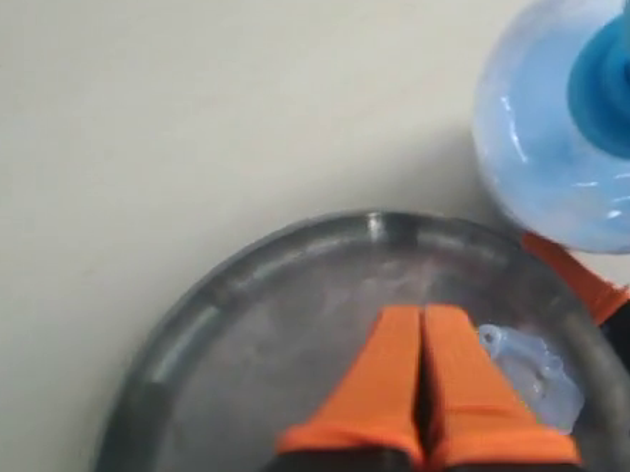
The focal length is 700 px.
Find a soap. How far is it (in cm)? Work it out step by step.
Position in the image: (536, 373)
Edge pixels: (502, 327), (575, 421)
Size in pixels = √((575 - 502)² + (421 - 327)²) = 119 px
Physical size ≈ 5.7 cm
Distance from the camera = focal length × physical size / size in pixels = 700 × 5.7 / 119 = 33.5 cm
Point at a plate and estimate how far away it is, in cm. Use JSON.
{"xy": [251, 351], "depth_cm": 35.4}
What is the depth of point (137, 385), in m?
0.349
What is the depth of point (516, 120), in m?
0.203
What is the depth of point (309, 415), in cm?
34.9
